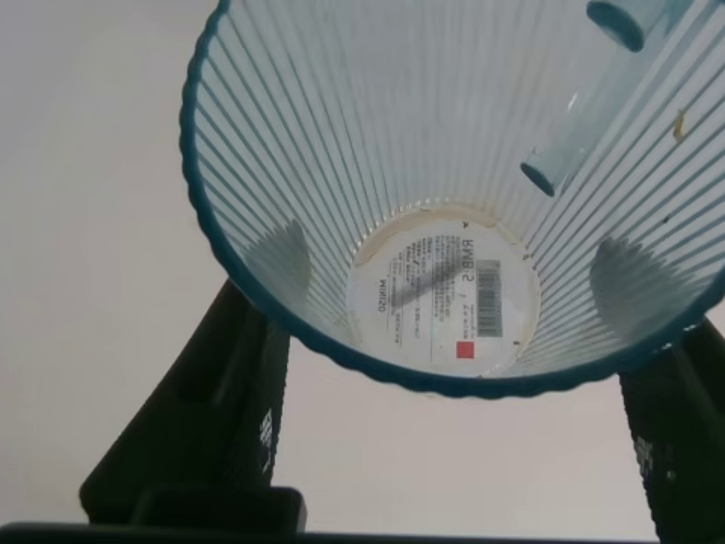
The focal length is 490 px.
Q: So how far is the spot at pixel 20,188 from the spot at pixel 145,299, in m?
A: About 0.124 meters, straight-line.
Q: Estimate the camera's range to the spot at pixel 132,449. I need it in m.
A: It's about 0.074 meters away.
Q: Under 0.2 meters from the camera, the spot at pixel 691,513? Write 1 for yes and 0 for no.
A: 1
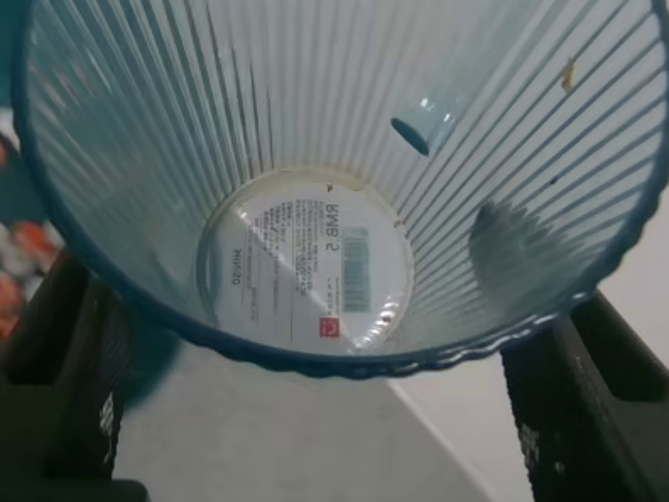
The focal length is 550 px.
Q: So how far is the spot at pixel 561,426 from the spot at pixel 203,445, in m?
A: About 0.297 meters, straight-line.
Q: Estimate the camera's range to the spot at pixel 203,445. I need it in m.
A: It's about 0.344 meters away.
Q: Under 0.05 meters from the camera, the spot at pixel 561,426? Write 1 for yes and 0 for no.
A: 0
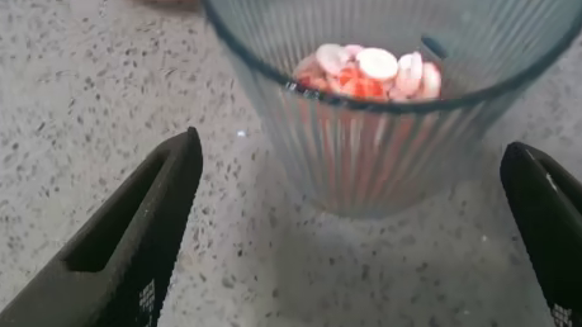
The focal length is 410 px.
Q: So how far is the spot at pixel 301,323 from the spot at pixel 194,24, in m?
A: About 0.155 meters, straight-line.
Q: Estimate the camera's range to the spot at pixel 405,236. I need it in m.
A: It's about 0.165 meters away.
Q: Under 0.1 meters from the camera, the spot at pixel 301,323? Write 1 for yes and 0 for no.
A: 0
